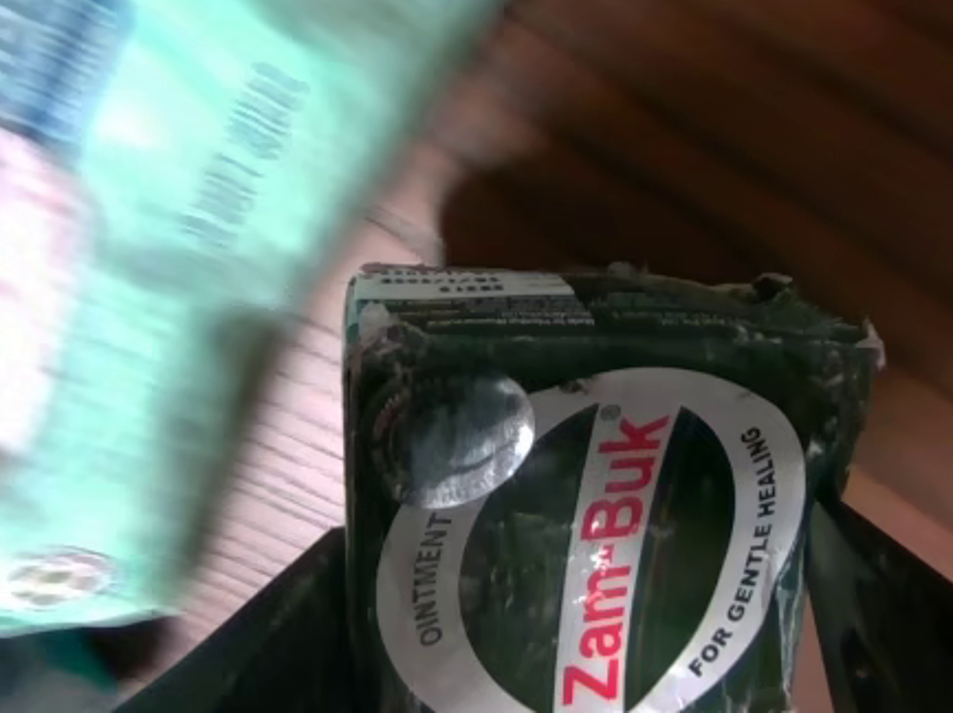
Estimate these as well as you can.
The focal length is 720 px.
Q1. Starting from the teal packet at (157, 78), which way in the image do you go to reach the green packet at (606, 423): up or down?
[A] down
[B] up
A1. [A] down

Q2. in the photo, which way should the gripper shift sideways to get in line with the teal packet at (157, 78)?
[A] left
[B] right
A2. [A] left

Q3. In relation to the green packet at (606, 423), is the teal packet at (157, 78) right or left in the image?
[A] left
[B] right
A3. [A] left

